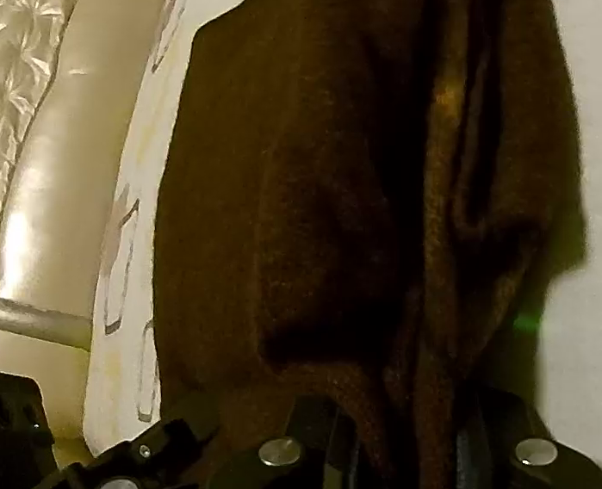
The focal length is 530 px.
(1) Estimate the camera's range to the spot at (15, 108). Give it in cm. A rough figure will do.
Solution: 125 centimetres, roughly.
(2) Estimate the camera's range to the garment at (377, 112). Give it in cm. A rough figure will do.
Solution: 11 centimetres, roughly.
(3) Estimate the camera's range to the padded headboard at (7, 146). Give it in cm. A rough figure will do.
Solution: 121 centimetres, roughly.
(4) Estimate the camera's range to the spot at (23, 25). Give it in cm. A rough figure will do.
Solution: 133 centimetres, roughly.
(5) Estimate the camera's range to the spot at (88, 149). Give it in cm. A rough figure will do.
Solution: 124 centimetres, roughly.
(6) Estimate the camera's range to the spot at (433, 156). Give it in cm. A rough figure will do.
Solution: 10 centimetres, roughly.
